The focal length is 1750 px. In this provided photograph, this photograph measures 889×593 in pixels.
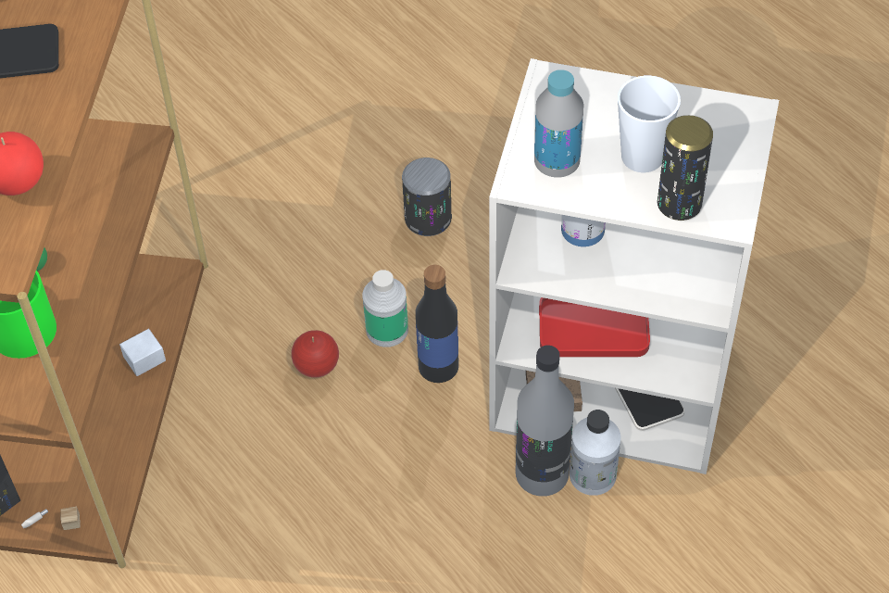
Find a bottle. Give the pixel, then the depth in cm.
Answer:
(385, 309), 253.3 cm

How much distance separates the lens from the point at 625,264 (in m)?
2.240

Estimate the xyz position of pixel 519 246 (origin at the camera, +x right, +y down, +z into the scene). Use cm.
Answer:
(9.8, -6.5, 226.1)

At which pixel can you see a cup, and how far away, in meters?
(645,120), 2.012 meters

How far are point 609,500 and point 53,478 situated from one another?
0.786 metres

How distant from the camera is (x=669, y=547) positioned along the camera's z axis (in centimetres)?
240.5

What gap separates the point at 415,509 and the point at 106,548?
430 millimetres

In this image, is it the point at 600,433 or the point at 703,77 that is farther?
the point at 703,77

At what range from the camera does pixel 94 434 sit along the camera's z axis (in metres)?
2.513

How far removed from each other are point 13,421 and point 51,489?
1.056 feet

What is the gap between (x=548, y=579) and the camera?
2380 mm

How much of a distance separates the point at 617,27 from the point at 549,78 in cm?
101.6

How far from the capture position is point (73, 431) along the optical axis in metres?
2.110

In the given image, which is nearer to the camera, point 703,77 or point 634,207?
point 634,207

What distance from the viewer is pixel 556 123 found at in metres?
2.021

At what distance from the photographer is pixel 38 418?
7.099 ft

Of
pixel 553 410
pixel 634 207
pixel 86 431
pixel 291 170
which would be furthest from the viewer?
pixel 291 170

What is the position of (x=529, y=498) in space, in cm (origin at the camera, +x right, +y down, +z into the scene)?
(11.9, 28.4, 245.3)

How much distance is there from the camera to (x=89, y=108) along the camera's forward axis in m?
2.054
